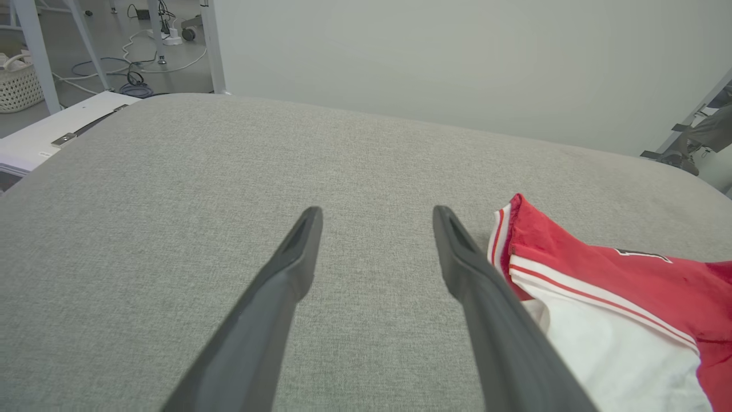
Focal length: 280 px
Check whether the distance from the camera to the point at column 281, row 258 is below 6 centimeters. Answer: no
